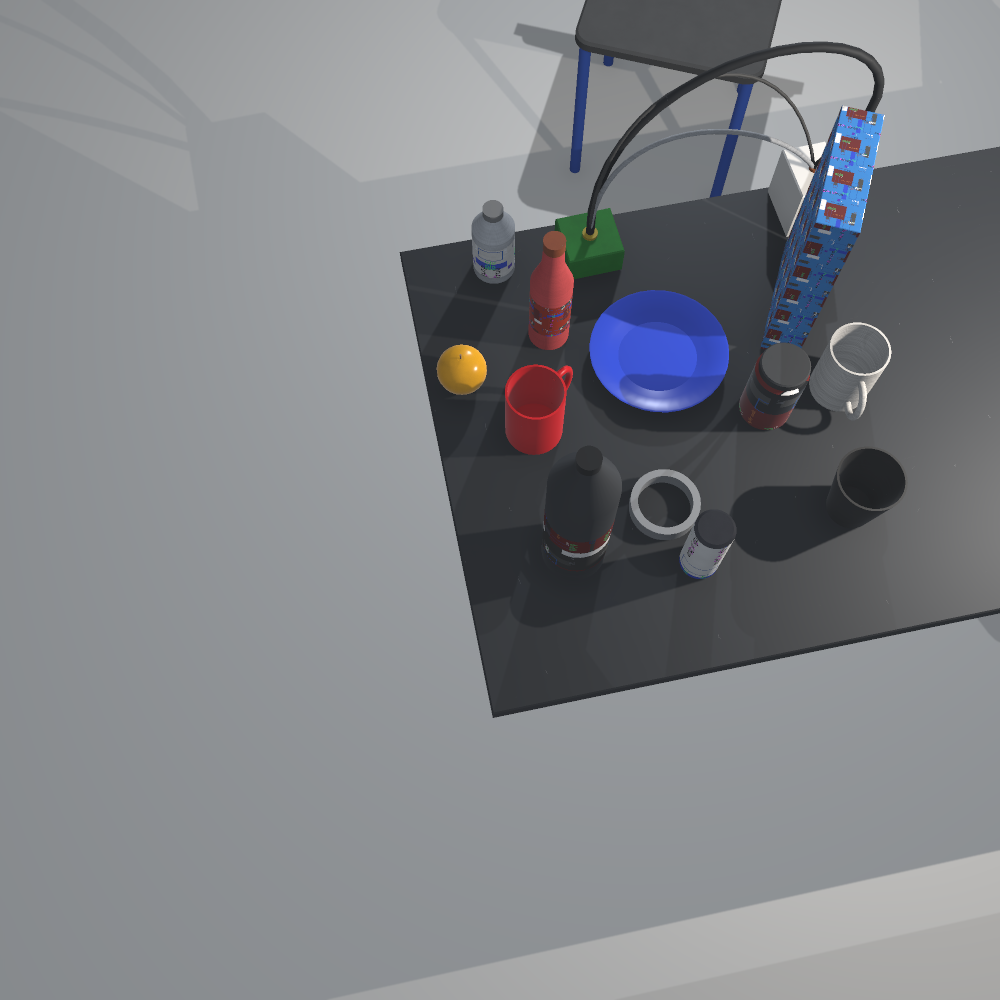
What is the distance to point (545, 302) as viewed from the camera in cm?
146.1

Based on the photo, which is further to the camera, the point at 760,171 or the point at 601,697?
the point at 760,171

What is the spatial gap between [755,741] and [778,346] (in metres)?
1.146

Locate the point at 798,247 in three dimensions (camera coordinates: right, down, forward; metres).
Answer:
(0.397, -0.336, 1.418)

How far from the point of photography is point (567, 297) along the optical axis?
1463 millimetres

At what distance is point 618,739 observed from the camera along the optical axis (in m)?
2.300

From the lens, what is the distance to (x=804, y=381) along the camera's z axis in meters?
1.409

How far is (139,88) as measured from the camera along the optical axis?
2970mm

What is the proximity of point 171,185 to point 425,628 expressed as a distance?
141.0 cm

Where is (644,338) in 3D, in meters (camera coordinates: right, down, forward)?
(0.214, -0.240, 1.581)

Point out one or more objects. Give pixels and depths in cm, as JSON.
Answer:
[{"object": "jar", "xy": [775, 386], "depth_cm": 141.2}]

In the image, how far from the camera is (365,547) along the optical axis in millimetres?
2466

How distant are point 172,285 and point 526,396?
1551mm

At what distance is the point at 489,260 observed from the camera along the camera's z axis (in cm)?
156.7

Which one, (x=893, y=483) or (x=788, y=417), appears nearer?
(x=893, y=483)

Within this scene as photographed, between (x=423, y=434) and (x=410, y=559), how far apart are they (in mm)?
318

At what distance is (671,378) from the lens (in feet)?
5.105
